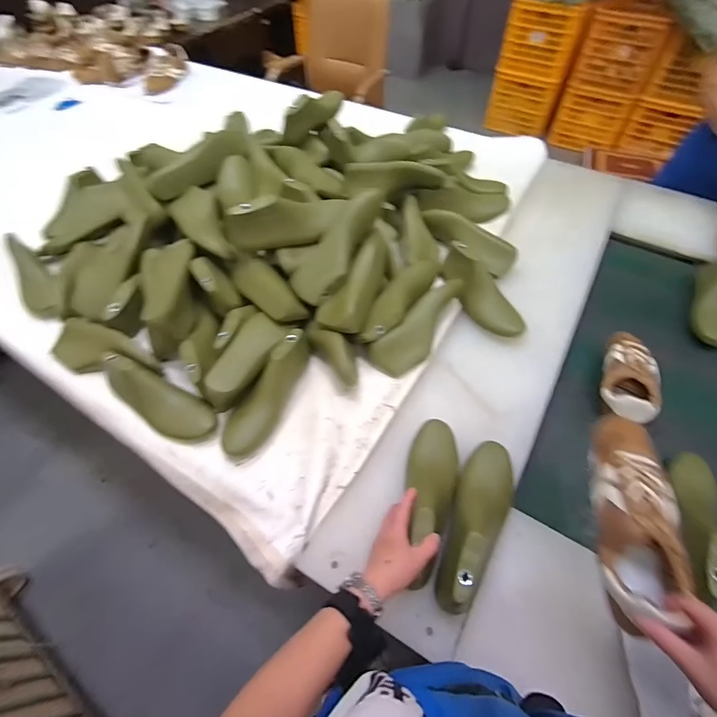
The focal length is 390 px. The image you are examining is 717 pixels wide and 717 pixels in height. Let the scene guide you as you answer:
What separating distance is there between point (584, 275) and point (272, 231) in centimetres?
71.2

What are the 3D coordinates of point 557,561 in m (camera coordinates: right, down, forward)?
(0.304, 0.310, 0.588)

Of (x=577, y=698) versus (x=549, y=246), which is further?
(x=549, y=246)

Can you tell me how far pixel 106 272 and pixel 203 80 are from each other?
1230 mm

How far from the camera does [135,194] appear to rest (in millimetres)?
862

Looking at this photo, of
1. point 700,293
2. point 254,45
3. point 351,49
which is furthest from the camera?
point 254,45

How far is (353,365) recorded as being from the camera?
28.12 inches

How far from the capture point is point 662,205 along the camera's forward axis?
1.090 metres

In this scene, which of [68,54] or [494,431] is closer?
[494,431]

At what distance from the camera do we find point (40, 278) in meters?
0.895

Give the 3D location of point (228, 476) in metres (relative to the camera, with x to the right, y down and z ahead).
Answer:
(-0.221, 0.201, 0.657)

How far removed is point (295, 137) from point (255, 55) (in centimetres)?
184.8

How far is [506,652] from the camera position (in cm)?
56.9

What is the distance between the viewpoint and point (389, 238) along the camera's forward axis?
868 mm

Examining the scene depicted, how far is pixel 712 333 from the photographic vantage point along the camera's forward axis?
838 millimetres

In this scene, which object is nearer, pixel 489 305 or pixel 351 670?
pixel 351 670

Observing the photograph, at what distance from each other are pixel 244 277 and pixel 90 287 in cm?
34.8

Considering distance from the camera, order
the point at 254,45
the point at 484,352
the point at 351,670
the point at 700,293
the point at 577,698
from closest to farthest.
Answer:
the point at 351,670 < the point at 577,698 < the point at 484,352 < the point at 700,293 < the point at 254,45

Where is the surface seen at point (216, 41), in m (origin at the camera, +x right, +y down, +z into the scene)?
(-0.777, -1.738, 2.116)

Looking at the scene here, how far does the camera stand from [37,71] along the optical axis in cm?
156.3

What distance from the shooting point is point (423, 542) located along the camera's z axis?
19.91 inches

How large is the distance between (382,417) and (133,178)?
79.0cm

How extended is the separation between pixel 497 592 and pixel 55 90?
2192 mm
